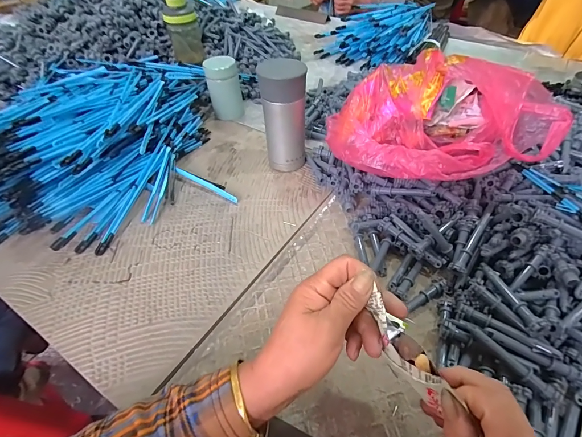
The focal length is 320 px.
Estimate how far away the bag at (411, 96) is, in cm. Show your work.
Edges: (326, 121), (573, 119)
Actual size ≈ 34.9 cm
Size in the image = √((573 − 326)² + (121 − 119)²) = 247 px
Depth = focal length × actual size / size in the image = 320 × 34.9 / 247 = 45.2 cm
